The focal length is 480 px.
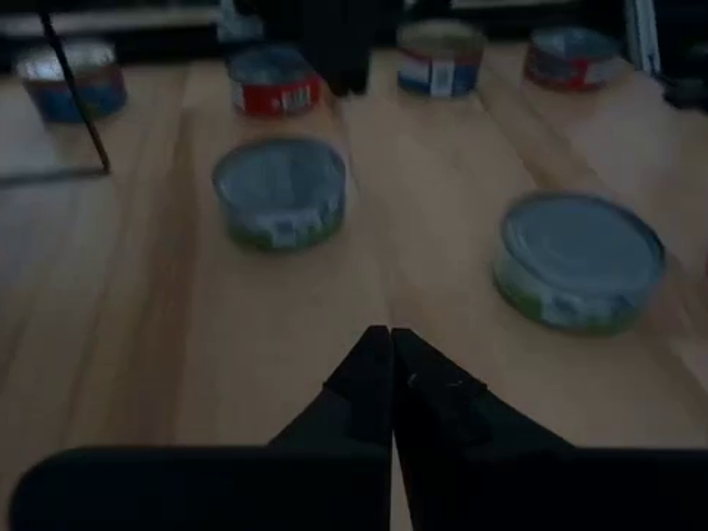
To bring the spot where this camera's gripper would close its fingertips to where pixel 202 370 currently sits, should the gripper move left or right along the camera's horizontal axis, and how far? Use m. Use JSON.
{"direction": "left", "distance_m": 0.085}

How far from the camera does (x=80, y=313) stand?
0.859 ft

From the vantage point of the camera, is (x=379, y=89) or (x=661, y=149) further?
(x=379, y=89)

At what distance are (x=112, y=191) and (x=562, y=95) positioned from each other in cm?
40.8

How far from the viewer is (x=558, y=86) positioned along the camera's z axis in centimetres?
46.5

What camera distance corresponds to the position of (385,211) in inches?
12.86

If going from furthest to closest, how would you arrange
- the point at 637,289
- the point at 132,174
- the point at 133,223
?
the point at 132,174, the point at 133,223, the point at 637,289

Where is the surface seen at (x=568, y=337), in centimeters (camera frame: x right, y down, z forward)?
(11.2, 3.7, 24.9)

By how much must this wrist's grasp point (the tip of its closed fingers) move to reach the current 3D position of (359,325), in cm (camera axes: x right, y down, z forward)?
(-0.7, 1.2, 14.6)

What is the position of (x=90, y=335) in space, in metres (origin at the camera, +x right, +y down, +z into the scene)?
(-0.139, 0.037, 0.251)

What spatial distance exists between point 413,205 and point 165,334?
180mm

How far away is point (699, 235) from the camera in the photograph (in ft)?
1.016

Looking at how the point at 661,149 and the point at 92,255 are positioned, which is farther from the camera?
the point at 661,149

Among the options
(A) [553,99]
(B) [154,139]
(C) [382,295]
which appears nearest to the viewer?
(C) [382,295]

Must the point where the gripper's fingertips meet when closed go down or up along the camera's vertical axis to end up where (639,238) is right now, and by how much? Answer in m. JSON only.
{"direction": "up", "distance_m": 0.035}

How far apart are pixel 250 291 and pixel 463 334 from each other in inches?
4.77

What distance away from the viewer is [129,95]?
0.460 meters

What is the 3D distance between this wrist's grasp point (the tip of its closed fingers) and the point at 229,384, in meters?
0.144

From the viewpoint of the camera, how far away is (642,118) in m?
0.427

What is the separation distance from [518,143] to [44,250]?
0.355 m

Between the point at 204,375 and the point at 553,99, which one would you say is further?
the point at 553,99

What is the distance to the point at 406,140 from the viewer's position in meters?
0.397

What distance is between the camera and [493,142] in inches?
15.55

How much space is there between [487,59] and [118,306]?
454mm

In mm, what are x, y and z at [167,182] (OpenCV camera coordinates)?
(-138, -62, 354)

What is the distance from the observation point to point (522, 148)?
1.276ft

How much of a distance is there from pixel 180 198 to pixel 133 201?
0.109 feet
